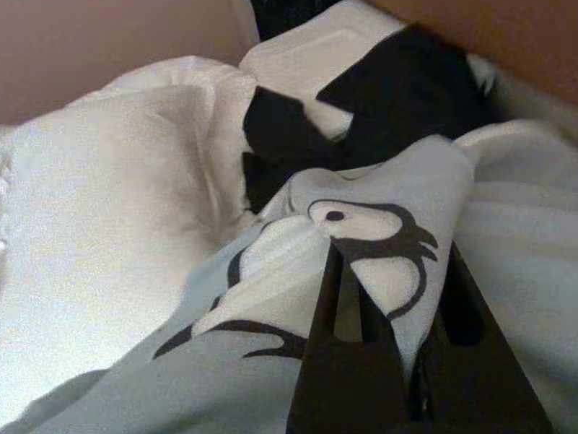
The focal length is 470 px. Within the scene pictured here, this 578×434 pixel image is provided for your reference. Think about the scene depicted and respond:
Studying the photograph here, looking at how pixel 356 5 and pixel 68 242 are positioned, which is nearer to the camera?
pixel 68 242

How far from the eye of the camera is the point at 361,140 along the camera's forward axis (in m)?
0.731

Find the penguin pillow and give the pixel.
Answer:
(367,221)

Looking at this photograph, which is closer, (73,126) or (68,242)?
(68,242)

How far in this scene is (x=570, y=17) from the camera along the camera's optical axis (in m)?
0.449

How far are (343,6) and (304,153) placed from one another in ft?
1.954

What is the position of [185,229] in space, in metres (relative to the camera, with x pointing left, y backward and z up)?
(0.156, -0.754, -0.020)

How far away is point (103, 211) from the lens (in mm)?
767

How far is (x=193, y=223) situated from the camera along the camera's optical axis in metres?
0.773

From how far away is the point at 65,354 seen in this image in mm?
645

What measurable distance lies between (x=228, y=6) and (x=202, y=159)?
3.942 ft

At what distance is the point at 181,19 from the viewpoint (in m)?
1.867

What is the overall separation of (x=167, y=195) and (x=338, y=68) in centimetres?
42.8

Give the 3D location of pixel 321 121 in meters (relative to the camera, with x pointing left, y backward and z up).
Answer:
(-0.061, -0.823, 0.167)

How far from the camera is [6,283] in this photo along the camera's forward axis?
0.718m

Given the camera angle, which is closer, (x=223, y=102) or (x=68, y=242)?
(x=68, y=242)

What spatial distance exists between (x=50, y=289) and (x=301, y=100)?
1.627 feet

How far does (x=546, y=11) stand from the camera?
484 millimetres
